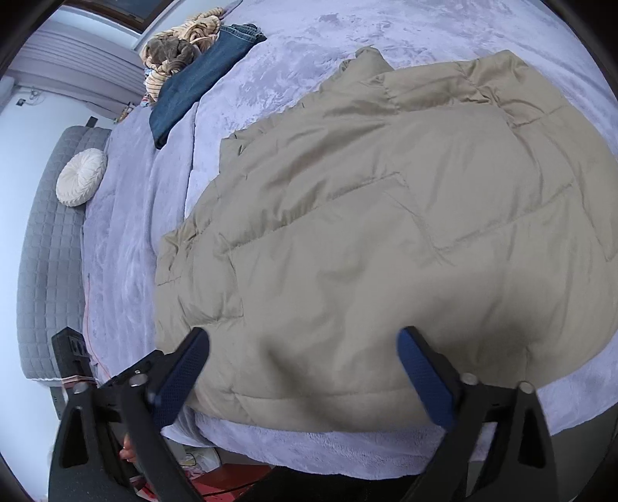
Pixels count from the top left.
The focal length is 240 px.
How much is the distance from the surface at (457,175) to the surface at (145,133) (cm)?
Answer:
91.1 cm
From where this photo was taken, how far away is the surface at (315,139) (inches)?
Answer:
6.2 in
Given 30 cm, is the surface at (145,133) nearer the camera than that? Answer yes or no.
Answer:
No
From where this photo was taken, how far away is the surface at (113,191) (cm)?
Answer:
80.8 cm
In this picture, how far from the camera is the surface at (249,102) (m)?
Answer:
0.350 m
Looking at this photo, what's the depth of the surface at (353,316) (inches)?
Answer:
5.1 in
